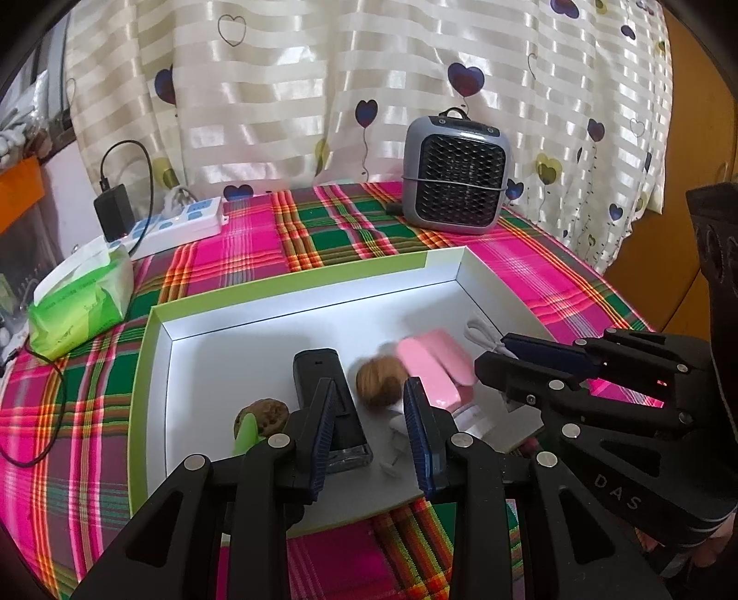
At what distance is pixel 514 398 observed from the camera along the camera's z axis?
4.48 inches

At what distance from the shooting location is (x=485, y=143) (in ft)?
0.779

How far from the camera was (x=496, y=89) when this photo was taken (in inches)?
13.16

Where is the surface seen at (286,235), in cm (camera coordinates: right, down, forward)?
(-9.1, -8.6, 29.4)

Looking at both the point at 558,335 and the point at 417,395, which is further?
the point at 558,335

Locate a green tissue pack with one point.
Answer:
(78,300)

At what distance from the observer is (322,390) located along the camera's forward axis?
0.353ft

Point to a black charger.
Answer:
[115, 213]

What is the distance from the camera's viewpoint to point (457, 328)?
0.199 metres

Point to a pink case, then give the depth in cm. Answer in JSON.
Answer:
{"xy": [436, 364], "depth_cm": 15.0}

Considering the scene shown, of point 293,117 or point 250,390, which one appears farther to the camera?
point 293,117

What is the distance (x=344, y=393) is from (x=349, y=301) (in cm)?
8.8

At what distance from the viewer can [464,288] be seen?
23.1 cm

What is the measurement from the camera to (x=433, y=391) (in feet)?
0.447

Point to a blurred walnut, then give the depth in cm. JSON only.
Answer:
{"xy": [378, 381], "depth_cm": 14.2}

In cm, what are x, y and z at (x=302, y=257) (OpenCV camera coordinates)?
(-6.4, -5.3, 26.3)

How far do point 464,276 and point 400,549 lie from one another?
20.1cm

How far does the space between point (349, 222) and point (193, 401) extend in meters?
0.250

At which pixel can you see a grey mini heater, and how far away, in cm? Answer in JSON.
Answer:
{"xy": [456, 180], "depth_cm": 26.9}

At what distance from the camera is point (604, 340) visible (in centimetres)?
11.1

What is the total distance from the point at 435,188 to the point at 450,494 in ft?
0.933

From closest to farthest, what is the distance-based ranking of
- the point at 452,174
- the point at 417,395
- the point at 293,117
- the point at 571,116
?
the point at 417,395
the point at 452,174
the point at 293,117
the point at 571,116
